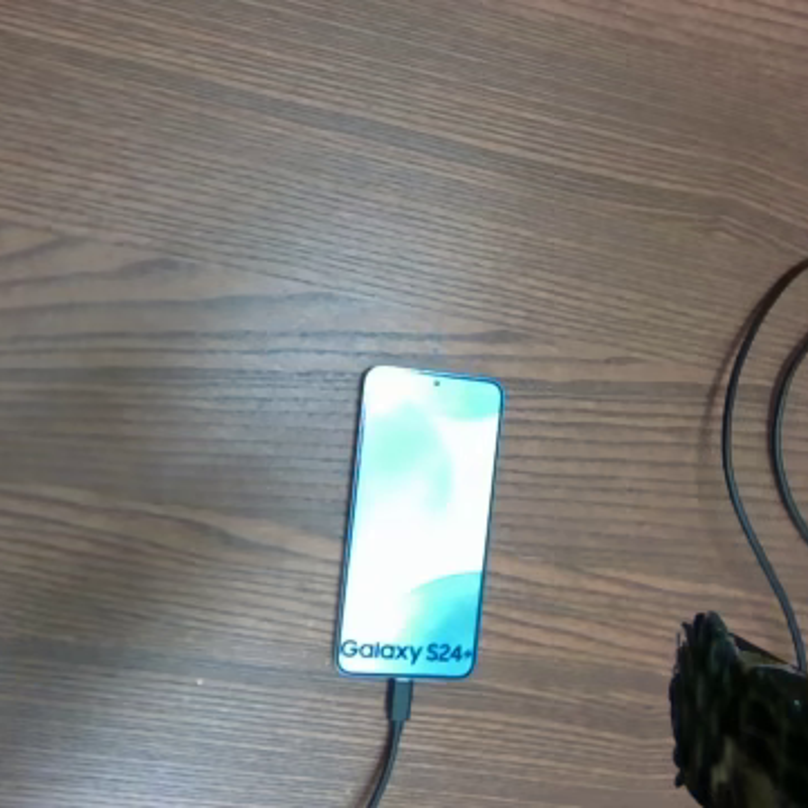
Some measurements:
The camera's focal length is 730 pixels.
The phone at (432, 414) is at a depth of 37.6 cm.
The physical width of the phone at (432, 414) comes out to 7.4 cm.
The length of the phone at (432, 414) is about 15.7 cm.
